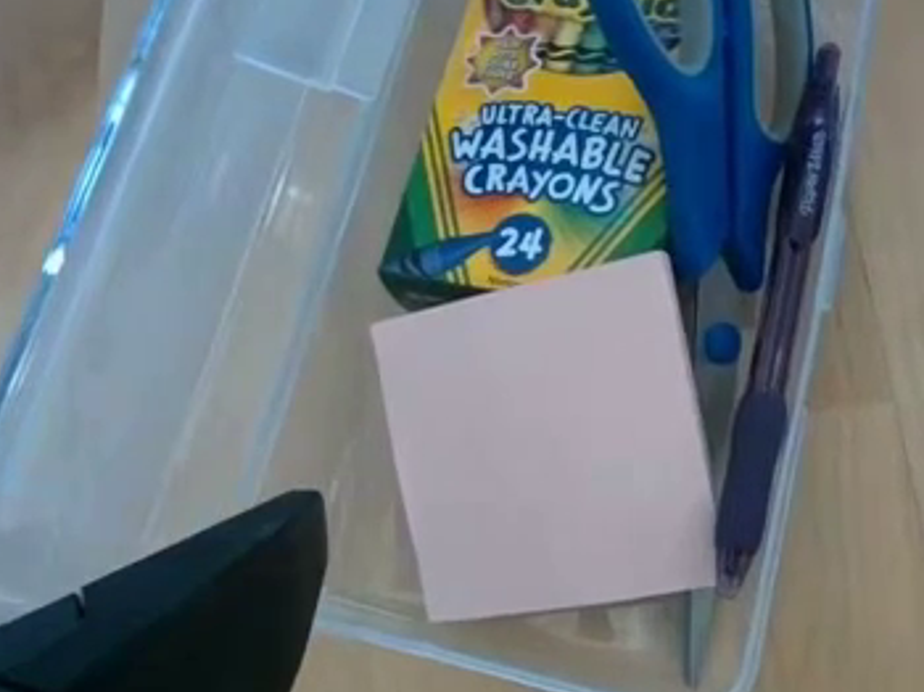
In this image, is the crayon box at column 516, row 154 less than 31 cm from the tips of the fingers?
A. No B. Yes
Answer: B.
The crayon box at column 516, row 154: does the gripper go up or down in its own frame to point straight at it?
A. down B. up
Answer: B.
